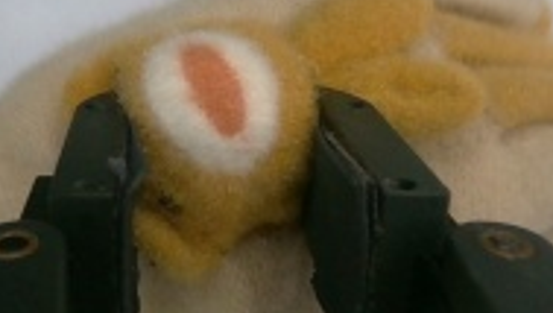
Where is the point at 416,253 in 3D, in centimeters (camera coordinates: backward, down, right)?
(-8.0, 1.1, 1.6)

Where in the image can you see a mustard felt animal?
(250,118)

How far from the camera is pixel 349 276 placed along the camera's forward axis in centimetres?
8.5

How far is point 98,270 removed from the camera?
0.075 m

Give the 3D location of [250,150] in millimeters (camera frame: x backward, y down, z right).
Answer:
(-95, -1, -4)

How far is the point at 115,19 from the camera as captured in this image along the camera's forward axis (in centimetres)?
18.5

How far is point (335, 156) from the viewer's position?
0.296 feet

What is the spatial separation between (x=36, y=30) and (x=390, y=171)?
13.5 centimetres

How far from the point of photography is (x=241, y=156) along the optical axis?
3.72 inches

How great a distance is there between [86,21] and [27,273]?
13.5 cm

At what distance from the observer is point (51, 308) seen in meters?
0.059

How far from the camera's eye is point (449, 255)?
0.076 meters

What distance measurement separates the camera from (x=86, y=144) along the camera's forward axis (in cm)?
8.5
